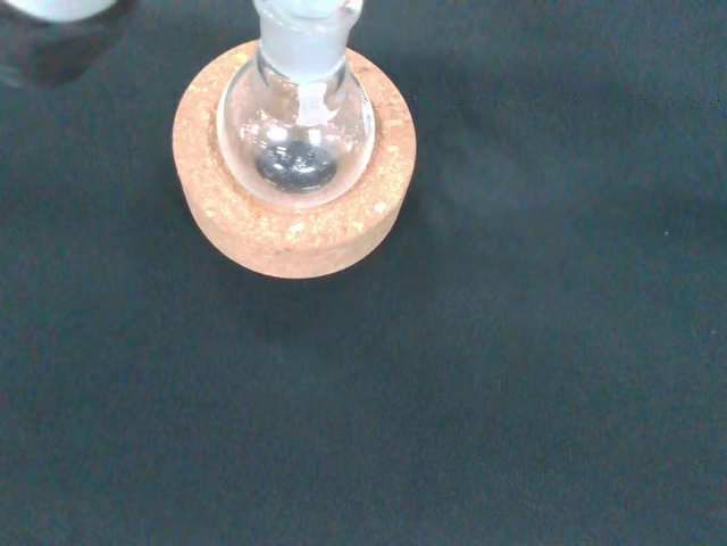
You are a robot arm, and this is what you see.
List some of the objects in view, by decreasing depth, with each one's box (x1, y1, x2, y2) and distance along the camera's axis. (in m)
cork ring stand: [173, 42, 417, 279]; 0.214 m
clear glass flask: [217, 0, 375, 209]; 0.205 m

